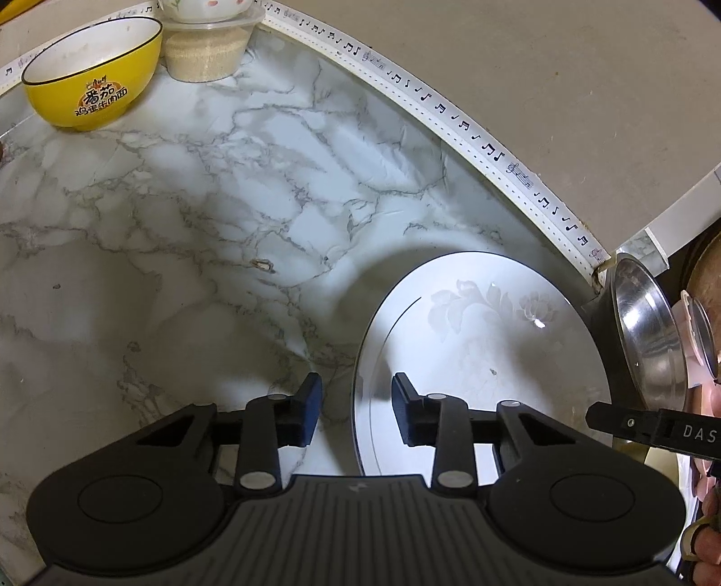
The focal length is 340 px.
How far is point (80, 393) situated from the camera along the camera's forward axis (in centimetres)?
13.3

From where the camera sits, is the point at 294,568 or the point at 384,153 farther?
the point at 384,153

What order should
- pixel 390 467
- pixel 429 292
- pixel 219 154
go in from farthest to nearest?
1. pixel 219 154
2. pixel 429 292
3. pixel 390 467

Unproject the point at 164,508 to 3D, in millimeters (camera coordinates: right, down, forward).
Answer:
(-35, 39, 46)

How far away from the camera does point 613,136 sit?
0.156 meters

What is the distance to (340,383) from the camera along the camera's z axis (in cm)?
18.6

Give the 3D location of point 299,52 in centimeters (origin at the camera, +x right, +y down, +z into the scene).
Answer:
(-5.6, -23.9, 26.0)

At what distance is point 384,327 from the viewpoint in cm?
17.7

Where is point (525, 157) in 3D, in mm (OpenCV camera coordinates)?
(126, -107, 214)

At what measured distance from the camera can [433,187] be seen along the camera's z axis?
0.272m

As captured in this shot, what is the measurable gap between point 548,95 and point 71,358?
0.341 metres

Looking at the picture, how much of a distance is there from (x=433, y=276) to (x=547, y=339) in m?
0.110

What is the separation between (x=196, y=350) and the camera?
0.167m

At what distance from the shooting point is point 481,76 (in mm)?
196

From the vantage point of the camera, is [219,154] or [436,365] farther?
[219,154]

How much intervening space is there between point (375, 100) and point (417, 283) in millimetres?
169

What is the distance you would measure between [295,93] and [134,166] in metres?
0.176

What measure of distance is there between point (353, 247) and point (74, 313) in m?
0.189

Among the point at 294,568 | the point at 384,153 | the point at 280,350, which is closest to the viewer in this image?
the point at 294,568

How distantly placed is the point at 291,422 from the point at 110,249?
0.170 metres

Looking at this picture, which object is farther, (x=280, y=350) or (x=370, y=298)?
(x=370, y=298)

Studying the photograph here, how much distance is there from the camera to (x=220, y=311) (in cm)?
18.1

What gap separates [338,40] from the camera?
244 mm
